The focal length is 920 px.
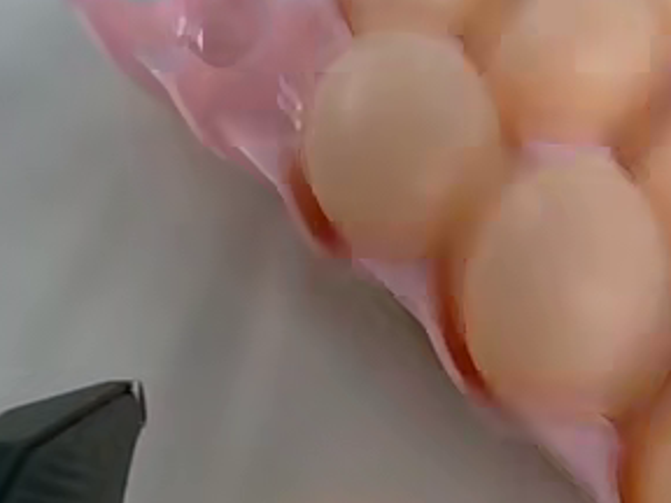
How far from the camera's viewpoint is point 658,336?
0.15m

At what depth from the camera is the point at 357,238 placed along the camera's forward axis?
17.7cm

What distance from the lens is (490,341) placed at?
154 millimetres

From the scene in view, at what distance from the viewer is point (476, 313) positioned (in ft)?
0.52

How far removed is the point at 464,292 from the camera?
0.535ft

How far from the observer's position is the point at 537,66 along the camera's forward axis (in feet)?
0.61

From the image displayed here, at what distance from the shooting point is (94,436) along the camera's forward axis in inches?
3.50

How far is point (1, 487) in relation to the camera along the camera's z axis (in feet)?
0.23

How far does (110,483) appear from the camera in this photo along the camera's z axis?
0.09m
